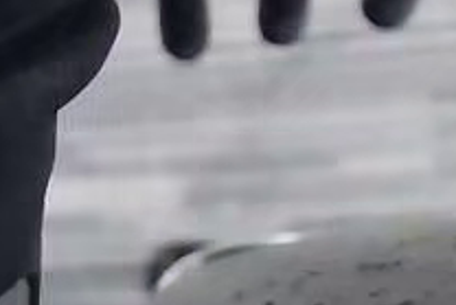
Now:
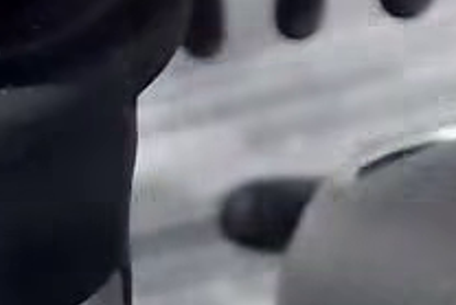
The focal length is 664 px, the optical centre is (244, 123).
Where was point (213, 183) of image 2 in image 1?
[146, 233]
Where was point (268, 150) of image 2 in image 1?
[202, 212]
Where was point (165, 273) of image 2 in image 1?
out of view
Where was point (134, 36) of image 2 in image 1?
on the gripper
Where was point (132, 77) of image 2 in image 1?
on the gripper
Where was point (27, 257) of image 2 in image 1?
on the gripper
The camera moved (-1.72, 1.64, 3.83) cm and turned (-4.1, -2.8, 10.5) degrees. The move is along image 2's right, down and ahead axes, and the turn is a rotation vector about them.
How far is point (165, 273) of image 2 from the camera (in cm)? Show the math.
In image 1: out of view, so can't triangulate
Depth ≈ 57.3 cm
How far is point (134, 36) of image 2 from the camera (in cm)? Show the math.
In image 1: it moves with the camera, so can't triangulate
Depth ≈ 6.3 cm
